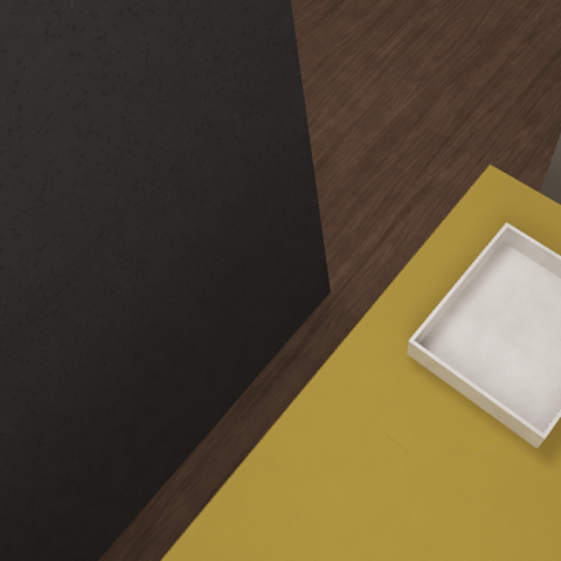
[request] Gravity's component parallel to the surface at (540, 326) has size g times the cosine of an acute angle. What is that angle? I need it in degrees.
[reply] 90
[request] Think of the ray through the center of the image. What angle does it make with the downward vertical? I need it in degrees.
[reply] 28
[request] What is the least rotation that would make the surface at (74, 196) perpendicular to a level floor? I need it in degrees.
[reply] 0
